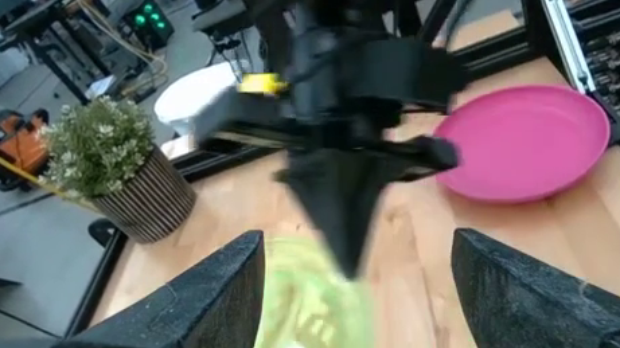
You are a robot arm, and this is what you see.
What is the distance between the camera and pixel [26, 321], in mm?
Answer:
2314
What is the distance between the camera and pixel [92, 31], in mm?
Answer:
4567
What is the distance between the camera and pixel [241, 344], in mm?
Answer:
86
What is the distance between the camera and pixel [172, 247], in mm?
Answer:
693
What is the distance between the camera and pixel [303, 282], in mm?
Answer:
524
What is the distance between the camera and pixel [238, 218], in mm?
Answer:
673
